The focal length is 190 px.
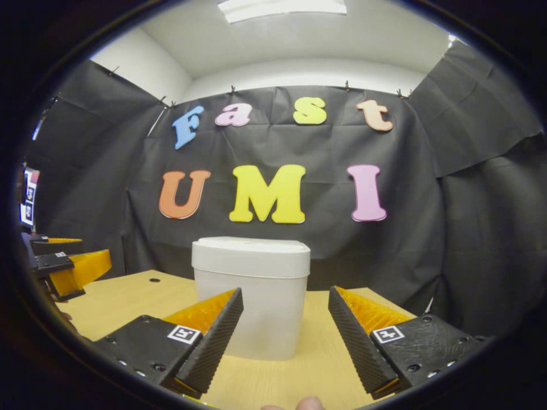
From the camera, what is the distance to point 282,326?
0.804 feet

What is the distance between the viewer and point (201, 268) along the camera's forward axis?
0.849 ft

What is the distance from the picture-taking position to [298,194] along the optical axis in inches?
32.56

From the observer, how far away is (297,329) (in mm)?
253

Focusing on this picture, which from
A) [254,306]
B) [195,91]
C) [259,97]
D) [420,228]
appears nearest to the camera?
[254,306]

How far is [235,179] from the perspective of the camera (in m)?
0.903

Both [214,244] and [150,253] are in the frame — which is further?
[150,253]

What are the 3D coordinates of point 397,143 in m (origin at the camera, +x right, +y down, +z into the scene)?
(0.635, -0.378, 0.734)

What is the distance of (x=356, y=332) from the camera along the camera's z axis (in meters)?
0.073

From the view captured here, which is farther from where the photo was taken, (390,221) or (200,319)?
(390,221)

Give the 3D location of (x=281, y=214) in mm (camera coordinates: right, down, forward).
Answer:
(37, 51, 823)

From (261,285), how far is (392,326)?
0.216m

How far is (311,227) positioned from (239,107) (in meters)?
0.952

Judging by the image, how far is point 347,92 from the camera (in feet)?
2.953

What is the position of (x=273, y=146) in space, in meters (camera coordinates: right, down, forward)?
(-0.006, -0.351, 0.907)

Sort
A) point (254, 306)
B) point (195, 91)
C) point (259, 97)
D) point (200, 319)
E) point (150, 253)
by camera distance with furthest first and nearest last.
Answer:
point (195, 91) → point (259, 97) → point (150, 253) → point (254, 306) → point (200, 319)

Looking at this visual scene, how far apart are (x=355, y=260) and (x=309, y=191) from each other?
42.2cm

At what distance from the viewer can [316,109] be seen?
91.9 cm

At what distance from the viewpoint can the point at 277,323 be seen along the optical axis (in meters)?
0.245

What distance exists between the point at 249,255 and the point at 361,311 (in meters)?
0.186

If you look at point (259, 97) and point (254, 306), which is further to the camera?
point (259, 97)

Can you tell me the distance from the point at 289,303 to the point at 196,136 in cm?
114.6

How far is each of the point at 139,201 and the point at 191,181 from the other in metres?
0.411
